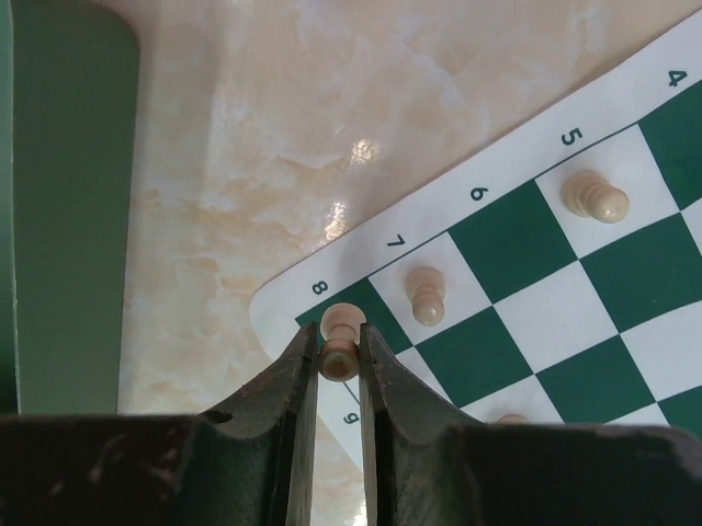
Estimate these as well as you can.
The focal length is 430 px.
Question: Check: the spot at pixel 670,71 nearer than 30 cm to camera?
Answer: Yes

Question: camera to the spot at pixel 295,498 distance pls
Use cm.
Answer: 7 cm

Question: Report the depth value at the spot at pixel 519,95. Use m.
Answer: 0.15 m

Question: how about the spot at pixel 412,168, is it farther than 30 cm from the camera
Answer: No

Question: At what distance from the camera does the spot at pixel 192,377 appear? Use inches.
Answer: 8 in

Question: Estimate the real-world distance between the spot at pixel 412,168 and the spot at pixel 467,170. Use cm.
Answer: 2 cm

